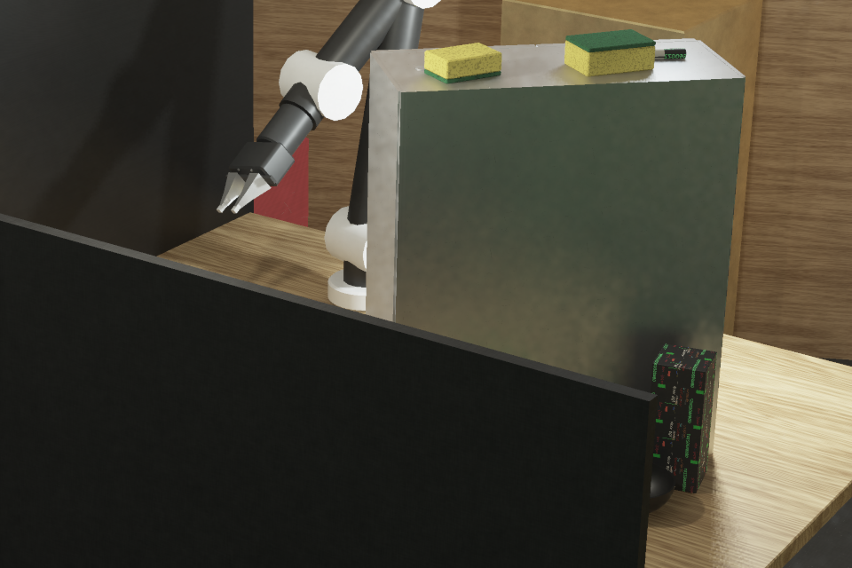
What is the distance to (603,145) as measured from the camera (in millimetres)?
2912

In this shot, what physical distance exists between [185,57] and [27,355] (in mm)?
1031

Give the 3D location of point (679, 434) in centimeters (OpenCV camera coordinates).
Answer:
(35.5, 21.1, 299.6)

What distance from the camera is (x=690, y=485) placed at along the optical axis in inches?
118.83

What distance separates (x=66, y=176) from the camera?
354.2 centimetres

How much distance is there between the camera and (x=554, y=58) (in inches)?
117.54

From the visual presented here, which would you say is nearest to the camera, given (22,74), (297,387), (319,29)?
(297,387)

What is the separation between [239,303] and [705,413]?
740mm

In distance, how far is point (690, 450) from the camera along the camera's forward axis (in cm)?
300.0

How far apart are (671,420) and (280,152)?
809 mm

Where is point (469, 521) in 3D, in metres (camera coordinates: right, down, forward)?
(0.052, 0.280, 2.527)

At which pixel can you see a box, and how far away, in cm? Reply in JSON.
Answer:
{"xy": [683, 412], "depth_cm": 298.2}

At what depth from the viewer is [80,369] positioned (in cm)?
280.3

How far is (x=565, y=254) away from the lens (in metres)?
2.96

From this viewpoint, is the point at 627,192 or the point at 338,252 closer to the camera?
the point at 627,192

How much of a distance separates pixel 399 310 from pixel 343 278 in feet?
2.34

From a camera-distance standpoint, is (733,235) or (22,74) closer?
(22,74)

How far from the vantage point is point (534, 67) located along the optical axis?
9.641ft
